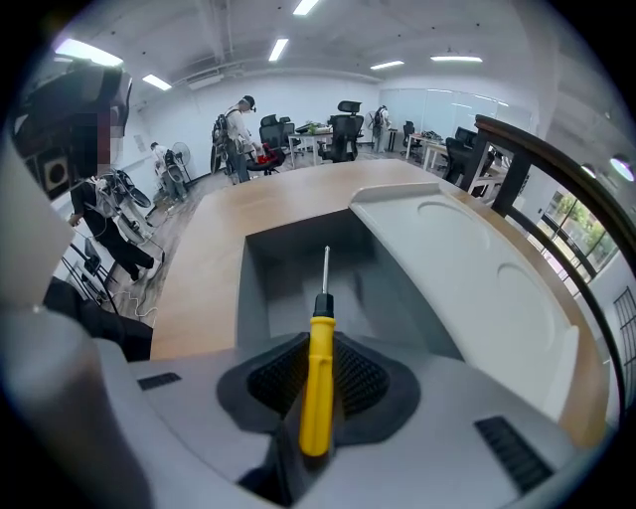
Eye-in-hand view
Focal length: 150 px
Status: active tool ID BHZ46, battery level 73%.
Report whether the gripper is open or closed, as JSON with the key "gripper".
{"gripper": "closed"}
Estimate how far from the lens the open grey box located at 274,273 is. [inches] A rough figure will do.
Depth: 7 inches.
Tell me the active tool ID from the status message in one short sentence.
The active tool ID is BHZ46.
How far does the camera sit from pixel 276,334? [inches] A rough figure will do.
Close to 5 inches.
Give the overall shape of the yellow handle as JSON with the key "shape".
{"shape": "cylindrical"}
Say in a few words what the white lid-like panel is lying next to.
The open grey box
